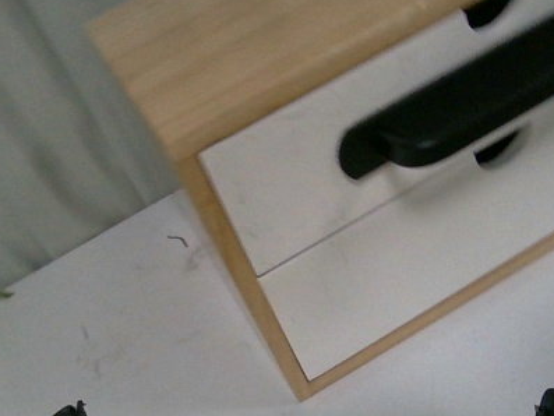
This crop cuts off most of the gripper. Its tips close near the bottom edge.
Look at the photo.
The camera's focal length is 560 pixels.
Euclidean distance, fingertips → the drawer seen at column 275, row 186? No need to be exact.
17 cm from the fingertips.
